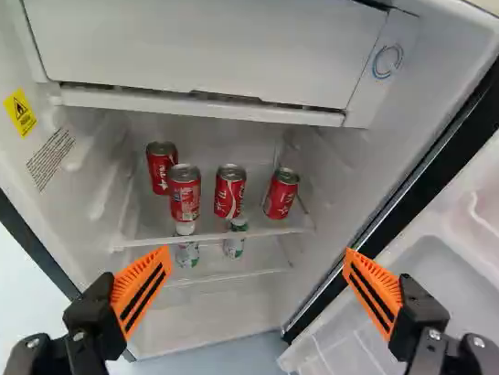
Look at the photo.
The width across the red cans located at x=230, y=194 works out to 0.05 metres.
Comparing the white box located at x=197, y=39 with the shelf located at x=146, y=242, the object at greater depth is the shelf.
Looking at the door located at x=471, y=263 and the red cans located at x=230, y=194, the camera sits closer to the door.
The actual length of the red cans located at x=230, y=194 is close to 0.11 metres.
